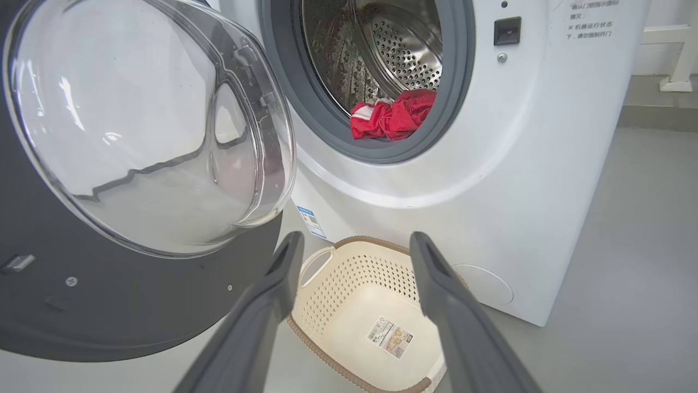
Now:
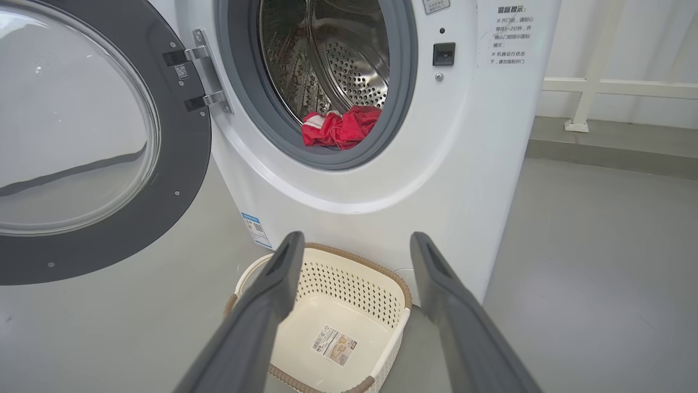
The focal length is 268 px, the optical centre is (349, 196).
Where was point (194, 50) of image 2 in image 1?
[246, 56]
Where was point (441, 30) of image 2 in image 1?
[504, 4]
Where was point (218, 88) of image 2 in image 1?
[269, 89]
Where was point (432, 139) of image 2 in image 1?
[494, 128]
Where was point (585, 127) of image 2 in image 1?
[688, 86]
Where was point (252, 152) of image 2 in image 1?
[303, 147]
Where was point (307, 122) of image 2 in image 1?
[355, 114]
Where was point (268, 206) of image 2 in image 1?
[322, 198]
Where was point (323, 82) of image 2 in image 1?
[371, 65]
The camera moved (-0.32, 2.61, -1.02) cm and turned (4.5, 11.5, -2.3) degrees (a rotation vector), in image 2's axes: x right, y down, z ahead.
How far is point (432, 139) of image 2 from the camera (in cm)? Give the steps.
Match in image 1: (494, 128)
Lens distortion: small
With the camera's turn undone = (494, 128) rotated by (-4.5, -11.5, 2.3) degrees = (431, 159)
Disparity in y = 159 - 139 = 20 px
Pixels from centre = 159 - 196 = -37 px
Depth = (focal length * move down - pixels from centre * move ahead) / disparity = (268 * 2.61 - (-37) * (-1.02)) / 20 = (699.48 - 37.74) / 20 = 661.74 / 20 = 33.1 cm
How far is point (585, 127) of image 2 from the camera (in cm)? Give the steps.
Match in image 1: (688, 86)
Lens distortion: too large to triangulate
Depth by eye ~ 86.6 cm
